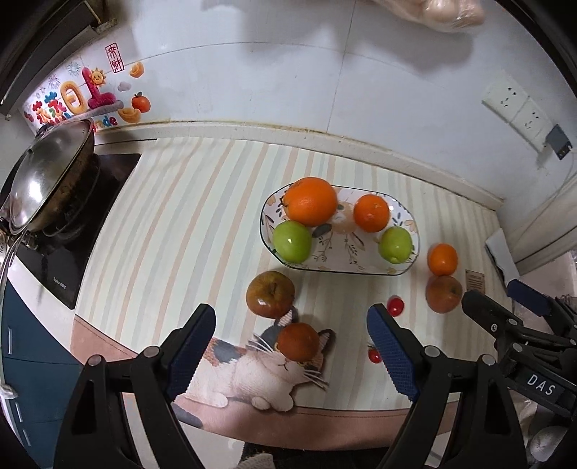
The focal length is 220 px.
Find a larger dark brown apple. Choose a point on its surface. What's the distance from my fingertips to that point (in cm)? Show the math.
Where the fingertips would meet: at (289, 302), depth ≈ 13.1 cm
Larger dark brown apple: at (271, 290), depth ≈ 27.5 cm
Ahead = object depth − fingertip depth = 27.5 − 13.1 = 14.4 cm
Right of the fingertips ≈ -2.3 cm
Down from the fingertips ≈ 2.3 cm
Distance = √(ahead² + right² + down²) = √(14.4² + (-2.3)² + 2.3²) = 14.8 cm
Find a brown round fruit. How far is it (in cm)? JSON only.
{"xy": [297, 342], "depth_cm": 25.4}
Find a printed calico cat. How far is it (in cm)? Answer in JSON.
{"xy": [257, 375], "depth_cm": 27.8}
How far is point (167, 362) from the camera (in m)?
0.06
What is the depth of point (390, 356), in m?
0.08
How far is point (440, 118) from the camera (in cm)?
29.7
